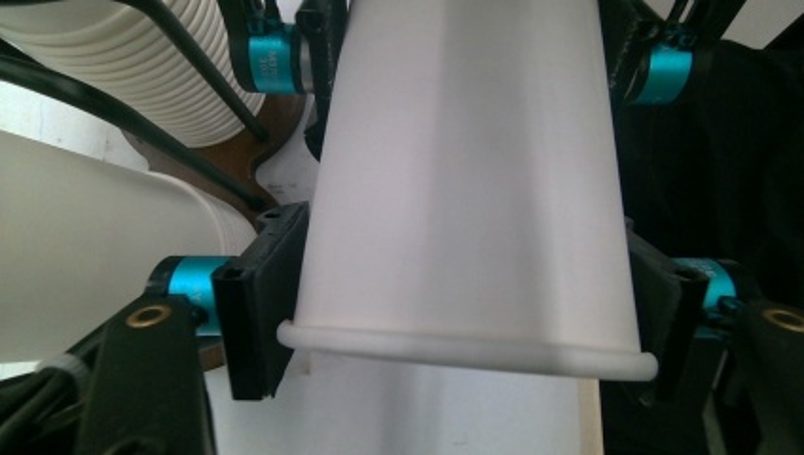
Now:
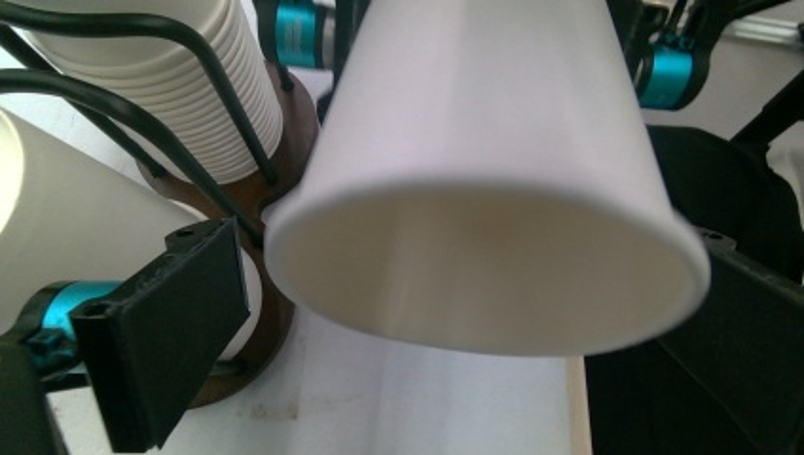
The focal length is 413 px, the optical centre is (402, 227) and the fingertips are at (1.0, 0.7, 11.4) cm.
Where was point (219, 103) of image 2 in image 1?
[186, 64]
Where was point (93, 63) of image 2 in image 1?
[40, 31]
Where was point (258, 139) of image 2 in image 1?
[240, 98]
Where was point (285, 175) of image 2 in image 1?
[275, 130]
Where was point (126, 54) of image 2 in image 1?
[74, 18]
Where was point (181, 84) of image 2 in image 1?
[138, 48]
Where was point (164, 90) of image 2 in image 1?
[122, 56]
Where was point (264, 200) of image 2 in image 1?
[257, 158]
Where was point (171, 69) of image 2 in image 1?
[124, 31]
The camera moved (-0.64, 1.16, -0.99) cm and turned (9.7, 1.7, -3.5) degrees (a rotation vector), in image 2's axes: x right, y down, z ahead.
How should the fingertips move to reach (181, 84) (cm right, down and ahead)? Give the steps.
In image 1: (138, 48)
Lens distortion: small
Corrected for the turn = (138, 48) rotated by (-9.7, -1.7, 3.5) degrees = (146, 108)
Parallax in x = 146 - 181 = -35 px
Pixels from centre = 146 - 402 = -256 px
Depth = (focal length · move right - pixels from centre · move ahead) / parallax = (413 · (-0.64) - (-256) · (-0.99)) / (-35) = (-264.32 - 253.44) / (-35) = -517.76 / (-35) = 14.8 cm
Right of the camera = (x - centre x) · depth / focal length = (181 - 402) · 14.8 / 413 = -7.9 cm
Down from the camera = (y - centre y) · depth / focal length = (84 - 227) · 14.8 / 413 = -5.1 cm
From the fingertips = (right, down, depth) - fingertips = (-7.9, -5.1, 14.8) - (1.0, 0.7, 11.4) = (-8.9, -5.8, 3.4) cm
Would closing now pinch that exact spot? no
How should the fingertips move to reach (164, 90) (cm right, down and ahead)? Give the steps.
In image 1: (122, 56)
Lens distortion: small
Corrected for the turn = (122, 56) rotated by (-9.7, -1.7, 3.5) degrees = (129, 115)
Parallax in x = 129 - 164 = -35 px
Pixels from centre = 129 - 402 = -273 px
Depth = (focal length · move right - pixels from centre · move ahead) / parallax = (413 · (-0.64) - (-273) · (-0.99)) / (-35) = (-264.32 - 270.27) / (-35) = -534.59 / (-35) = 15.3 cm
Right of the camera = (x - centre x) · depth / focal length = (164 - 402) · 15.3 / 413 = -8.8 cm
Down from the camera = (y - centre y) · depth / focal length = (90 - 227) · 15.3 / 413 = -5.1 cm
From the fingertips = (right, down, depth) - fingertips = (-8.8, -5.1, 15.3) - (1.0, 0.7, 11.4) = (-9.8, -5.8, 3.9) cm
Would closing now pinch that exact spot? no
